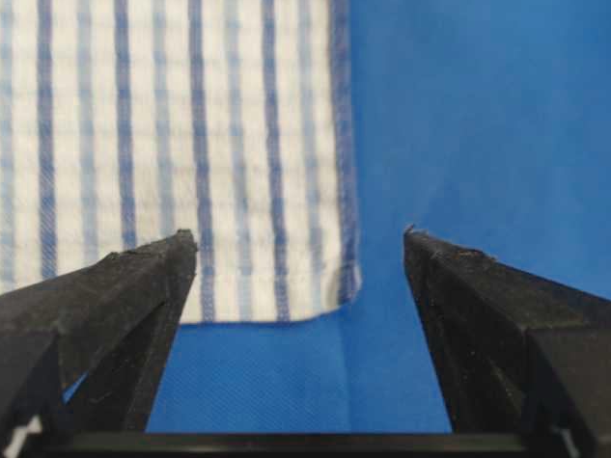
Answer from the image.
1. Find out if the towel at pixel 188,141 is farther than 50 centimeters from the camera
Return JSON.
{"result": false}
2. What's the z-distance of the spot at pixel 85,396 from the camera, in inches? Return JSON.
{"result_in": 4.9}
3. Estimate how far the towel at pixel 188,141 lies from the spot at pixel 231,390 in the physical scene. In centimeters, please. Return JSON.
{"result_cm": 9.0}
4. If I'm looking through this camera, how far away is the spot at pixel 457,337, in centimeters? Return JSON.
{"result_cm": 13.8}
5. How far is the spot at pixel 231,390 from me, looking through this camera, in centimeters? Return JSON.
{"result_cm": 21.6}
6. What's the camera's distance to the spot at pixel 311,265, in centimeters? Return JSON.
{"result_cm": 22.6}
